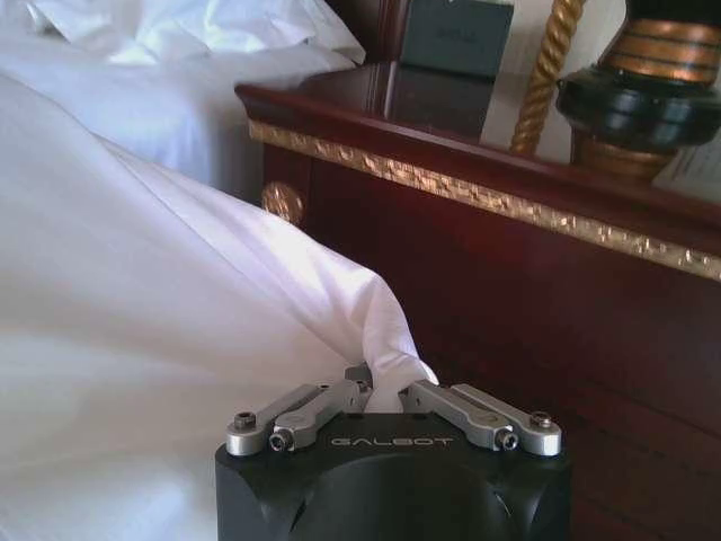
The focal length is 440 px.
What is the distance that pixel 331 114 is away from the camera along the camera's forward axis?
408 millimetres

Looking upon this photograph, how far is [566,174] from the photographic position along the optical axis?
0.337 meters

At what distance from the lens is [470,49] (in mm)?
667
